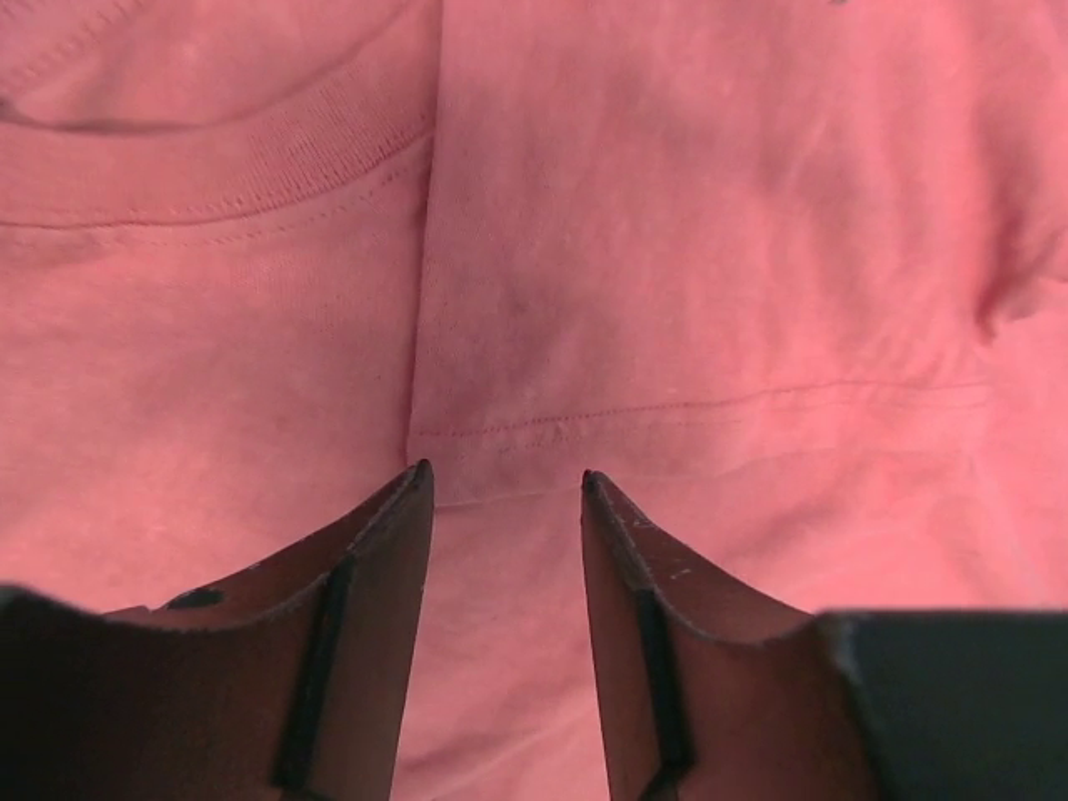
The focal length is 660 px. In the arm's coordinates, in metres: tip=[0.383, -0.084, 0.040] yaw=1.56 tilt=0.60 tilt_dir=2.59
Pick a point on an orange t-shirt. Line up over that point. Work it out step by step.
Orange t-shirt: at (725, 254)
Where the gripper would land: (474, 432)
Offset right in the image ≈ 0.070 m
Offset up in the image ≈ 0.045 m
Image right, in the arm's axes = (cos(yaw), sin(yaw)) = (cos(1.56), sin(1.56)) = (0.011, 1.000)
Image up, in the arm's axes = (-sin(yaw), cos(yaw)) = (-1.000, 0.011)
Move = offset right * image right + offset up * image up = 0.070 * (0.011, 1.000) + 0.045 * (-1.000, 0.011) = (-0.044, 0.070) m
New position = tip + move = (0.383, -0.084) + (-0.044, 0.070) = (0.339, -0.014) m
Distance to move = sqrt((-0.044)^2 + 0.070^2) = 0.083 m
Lined up to begin with (within 0.02 m)? 0.083 >= 0.02, so no
